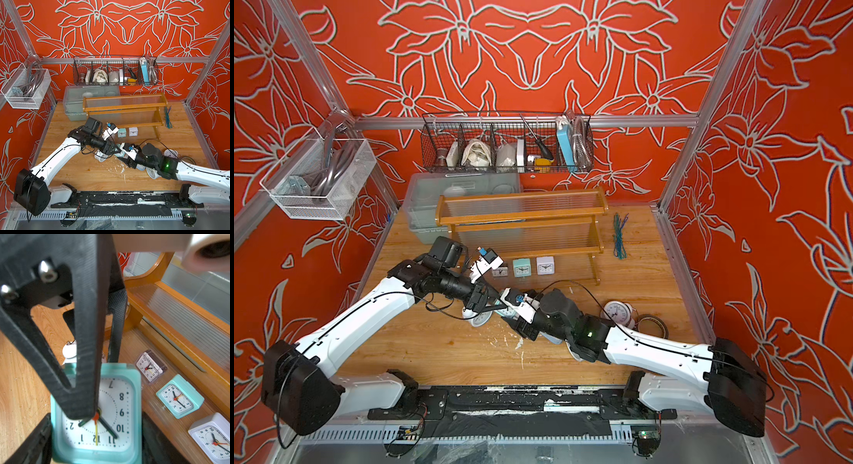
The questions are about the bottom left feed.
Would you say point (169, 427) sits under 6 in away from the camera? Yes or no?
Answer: no
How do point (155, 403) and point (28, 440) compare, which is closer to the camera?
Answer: point (28, 440)
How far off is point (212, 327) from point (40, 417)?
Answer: 14.8 in
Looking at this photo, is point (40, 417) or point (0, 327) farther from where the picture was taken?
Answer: point (40, 417)
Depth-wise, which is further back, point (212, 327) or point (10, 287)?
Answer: point (212, 327)
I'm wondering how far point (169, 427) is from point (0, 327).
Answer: 13.3 in
